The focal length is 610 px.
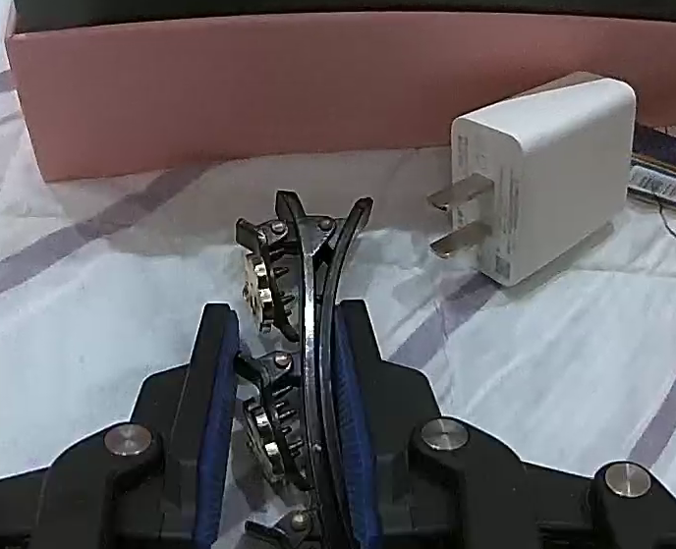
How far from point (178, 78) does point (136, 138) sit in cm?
2.0

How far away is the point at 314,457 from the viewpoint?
103mm

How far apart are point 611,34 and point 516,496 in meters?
0.128

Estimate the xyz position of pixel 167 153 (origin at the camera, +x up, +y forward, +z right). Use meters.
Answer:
(0.028, 0.138, -0.041)

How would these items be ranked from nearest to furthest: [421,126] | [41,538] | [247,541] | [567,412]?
1. [41,538]
2. [247,541]
3. [567,412]
4. [421,126]

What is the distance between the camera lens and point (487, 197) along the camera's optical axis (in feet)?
0.439

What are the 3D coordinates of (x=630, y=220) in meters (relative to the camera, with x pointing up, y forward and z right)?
(0.013, 0.167, 0.088)

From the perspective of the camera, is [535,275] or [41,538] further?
[535,275]

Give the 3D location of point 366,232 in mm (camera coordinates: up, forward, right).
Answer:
(10, 146, 7)

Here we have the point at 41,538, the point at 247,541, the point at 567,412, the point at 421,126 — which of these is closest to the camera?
the point at 41,538

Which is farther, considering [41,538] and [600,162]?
[600,162]

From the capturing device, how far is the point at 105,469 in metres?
0.072

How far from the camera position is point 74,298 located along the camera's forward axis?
12.1cm

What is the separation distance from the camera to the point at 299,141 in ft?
0.487

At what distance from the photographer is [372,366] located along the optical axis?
9.8cm

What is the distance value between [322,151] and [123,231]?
5.5 centimetres

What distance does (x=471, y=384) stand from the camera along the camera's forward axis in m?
0.131

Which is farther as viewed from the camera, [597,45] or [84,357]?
[597,45]

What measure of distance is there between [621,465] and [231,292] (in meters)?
0.086

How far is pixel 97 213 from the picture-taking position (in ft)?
0.434

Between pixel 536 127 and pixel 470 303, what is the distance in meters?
0.044

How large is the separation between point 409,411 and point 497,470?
18mm

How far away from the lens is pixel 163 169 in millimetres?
142
